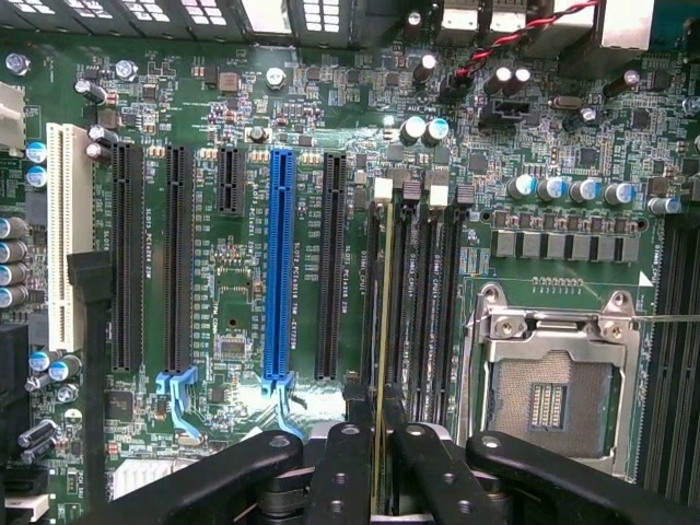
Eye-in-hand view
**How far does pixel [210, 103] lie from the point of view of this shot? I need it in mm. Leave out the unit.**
170

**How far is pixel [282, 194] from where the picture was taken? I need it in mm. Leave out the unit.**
167

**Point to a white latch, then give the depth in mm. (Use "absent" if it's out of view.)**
[382, 188], 156 millimetres

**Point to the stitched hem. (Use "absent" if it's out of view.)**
absent

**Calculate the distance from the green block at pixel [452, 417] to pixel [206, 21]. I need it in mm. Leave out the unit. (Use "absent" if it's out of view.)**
absent

